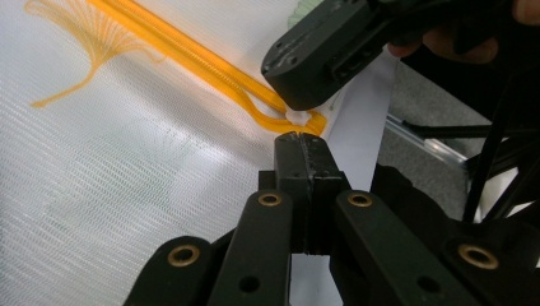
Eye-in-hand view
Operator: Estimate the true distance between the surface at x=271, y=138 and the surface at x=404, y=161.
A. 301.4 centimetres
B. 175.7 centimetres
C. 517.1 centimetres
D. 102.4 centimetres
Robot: D
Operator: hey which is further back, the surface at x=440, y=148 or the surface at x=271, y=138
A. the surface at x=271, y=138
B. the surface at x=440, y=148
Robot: B
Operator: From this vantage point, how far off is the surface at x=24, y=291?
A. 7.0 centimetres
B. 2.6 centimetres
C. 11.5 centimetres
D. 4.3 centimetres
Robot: A
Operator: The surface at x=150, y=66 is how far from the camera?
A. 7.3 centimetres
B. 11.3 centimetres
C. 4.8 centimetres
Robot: B
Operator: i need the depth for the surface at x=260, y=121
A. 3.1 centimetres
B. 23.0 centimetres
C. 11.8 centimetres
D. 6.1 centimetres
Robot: C
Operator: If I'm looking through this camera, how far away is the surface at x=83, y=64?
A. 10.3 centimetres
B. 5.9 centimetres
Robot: A
